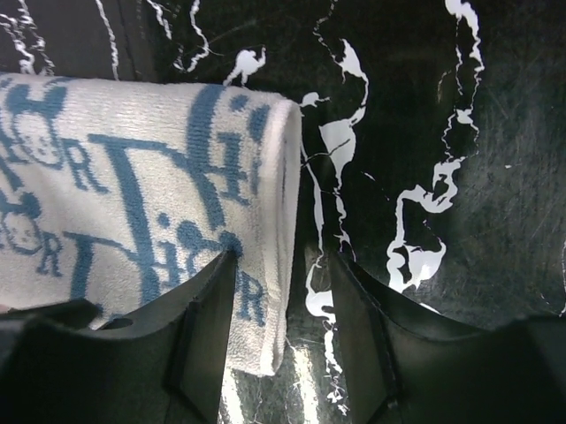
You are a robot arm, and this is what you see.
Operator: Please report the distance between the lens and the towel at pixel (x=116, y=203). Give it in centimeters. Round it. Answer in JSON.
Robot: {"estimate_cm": 15}
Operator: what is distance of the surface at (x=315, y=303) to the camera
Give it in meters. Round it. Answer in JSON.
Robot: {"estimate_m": 0.17}
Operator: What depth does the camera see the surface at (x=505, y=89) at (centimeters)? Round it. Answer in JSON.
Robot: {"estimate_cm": 12}
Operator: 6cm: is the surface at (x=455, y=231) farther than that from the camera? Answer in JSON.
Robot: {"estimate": true}
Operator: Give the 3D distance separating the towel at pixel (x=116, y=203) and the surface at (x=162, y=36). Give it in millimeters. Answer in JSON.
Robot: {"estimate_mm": 74}
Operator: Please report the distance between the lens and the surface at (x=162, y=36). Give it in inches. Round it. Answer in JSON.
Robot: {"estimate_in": 6}
